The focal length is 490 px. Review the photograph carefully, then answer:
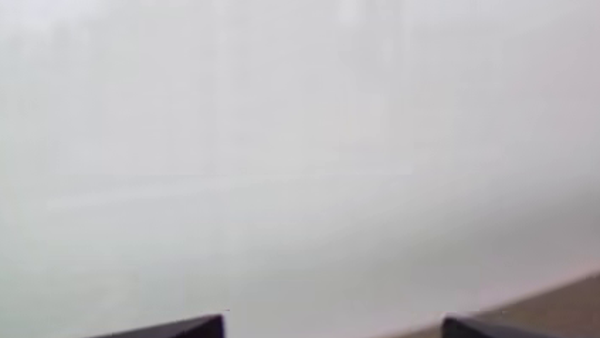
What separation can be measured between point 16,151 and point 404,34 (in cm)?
43.0

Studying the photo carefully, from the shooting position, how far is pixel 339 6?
0.497 metres

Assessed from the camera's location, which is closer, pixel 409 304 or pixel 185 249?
pixel 185 249

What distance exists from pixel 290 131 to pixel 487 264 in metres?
0.366

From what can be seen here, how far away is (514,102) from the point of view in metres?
0.609

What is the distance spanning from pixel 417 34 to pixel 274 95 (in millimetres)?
180

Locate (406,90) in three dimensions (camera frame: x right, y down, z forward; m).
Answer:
(0.121, -0.091, 0.550)

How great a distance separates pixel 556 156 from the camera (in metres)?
0.665

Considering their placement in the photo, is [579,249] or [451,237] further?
[579,249]

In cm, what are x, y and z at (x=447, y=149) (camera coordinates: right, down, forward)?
(18.2, -2.5, 59.2)

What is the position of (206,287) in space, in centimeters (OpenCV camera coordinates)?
(-10.6, 13.1, 53.2)

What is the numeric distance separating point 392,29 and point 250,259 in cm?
30.1

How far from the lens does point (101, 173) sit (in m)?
0.464

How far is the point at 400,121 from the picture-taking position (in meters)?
0.559

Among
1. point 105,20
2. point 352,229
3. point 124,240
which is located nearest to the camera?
point 105,20

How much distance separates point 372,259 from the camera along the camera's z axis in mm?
598

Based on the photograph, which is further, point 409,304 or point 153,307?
point 409,304

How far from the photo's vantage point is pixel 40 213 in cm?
45.1

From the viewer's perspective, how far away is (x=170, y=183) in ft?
1.610

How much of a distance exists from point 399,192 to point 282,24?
0.800ft

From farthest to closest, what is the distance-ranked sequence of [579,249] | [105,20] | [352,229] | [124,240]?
[579,249]
[352,229]
[124,240]
[105,20]

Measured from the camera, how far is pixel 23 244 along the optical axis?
45.1cm

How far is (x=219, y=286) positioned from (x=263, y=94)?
0.218 metres
